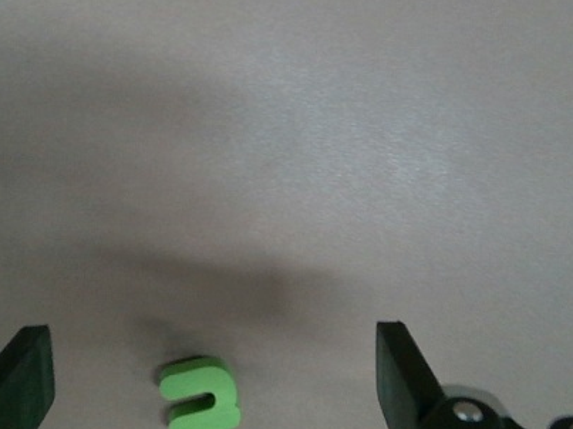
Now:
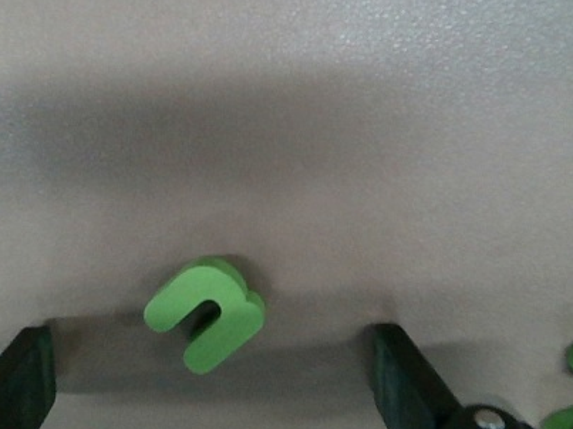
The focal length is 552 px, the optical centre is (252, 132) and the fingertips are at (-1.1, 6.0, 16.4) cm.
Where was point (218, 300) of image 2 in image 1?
[216, 396]
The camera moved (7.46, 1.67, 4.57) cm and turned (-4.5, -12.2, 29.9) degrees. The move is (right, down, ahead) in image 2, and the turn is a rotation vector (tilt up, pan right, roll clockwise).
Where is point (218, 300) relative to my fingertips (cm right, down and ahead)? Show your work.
Same point in image 1: (216, 396)
Lens distortion: small
Without the rotation = (216, 396) rotated by (4.5, 12.2, -29.9) degrees = (455, 307)
Disparity in x = 455 - 218 = 237 px
Pixels from centre = 455 - 252 = 203 px
Depth = (focal length * move right - pixels from centre * move ahead) / disparity = (552 * 7.46 - 203 * 4.57) / 237 = (4117.92 - 927.71) / 237 = 3190.21 / 237 = 13.5 cm
Right of the camera = (x - centre x) * depth / focal length = (218 - 252) * 13.5 / 552 = -0.8 cm
Down from the camera = (y - centre y) * depth / focal length = (300 - 132) * 13.5 / 552 = 4.1 cm
Offset = (right, down, depth) - fingertips = (-0.8, 4.1, 13.5) - (-1.1, 6.0, 16.4) = (0.3, -1.9, -2.9) cm
Between the fingers? no
